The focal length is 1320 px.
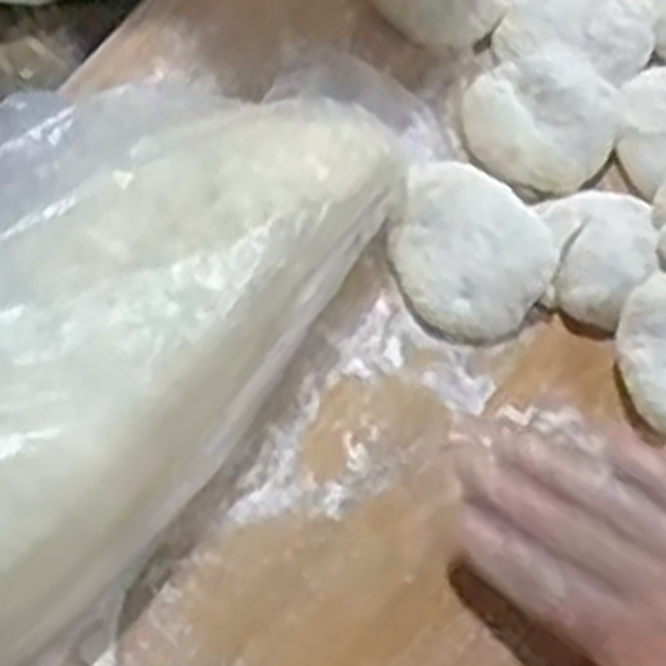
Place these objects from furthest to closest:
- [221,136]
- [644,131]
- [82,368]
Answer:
1. [644,131]
2. [221,136]
3. [82,368]

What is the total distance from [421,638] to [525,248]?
0.166 m

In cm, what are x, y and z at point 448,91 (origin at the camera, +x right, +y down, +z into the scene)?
(5.0, -10.6, 59.1)

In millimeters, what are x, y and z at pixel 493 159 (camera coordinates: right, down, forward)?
(68, -74, 571)

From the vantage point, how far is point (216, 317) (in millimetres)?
480

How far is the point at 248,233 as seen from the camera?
1.626ft

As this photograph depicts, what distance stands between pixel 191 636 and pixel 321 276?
15.2cm

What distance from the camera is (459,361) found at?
0.545 m

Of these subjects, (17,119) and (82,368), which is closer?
(82,368)

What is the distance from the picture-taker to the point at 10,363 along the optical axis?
0.453m

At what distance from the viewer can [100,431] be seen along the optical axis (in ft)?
1.514

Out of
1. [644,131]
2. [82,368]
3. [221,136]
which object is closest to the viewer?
[82,368]

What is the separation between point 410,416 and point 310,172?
10.7 cm

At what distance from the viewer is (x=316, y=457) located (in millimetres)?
528

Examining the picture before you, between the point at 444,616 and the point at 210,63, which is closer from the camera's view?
the point at 444,616

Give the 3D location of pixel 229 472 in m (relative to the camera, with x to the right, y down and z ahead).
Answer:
(-0.041, 0.056, 0.522)

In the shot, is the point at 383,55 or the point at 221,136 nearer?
the point at 221,136

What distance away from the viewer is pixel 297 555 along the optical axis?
1.671 ft

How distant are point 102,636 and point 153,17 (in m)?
0.281

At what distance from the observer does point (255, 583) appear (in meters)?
0.506

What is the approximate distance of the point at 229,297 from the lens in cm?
48.4

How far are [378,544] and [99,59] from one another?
25.1 centimetres

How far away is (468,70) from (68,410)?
0.250m
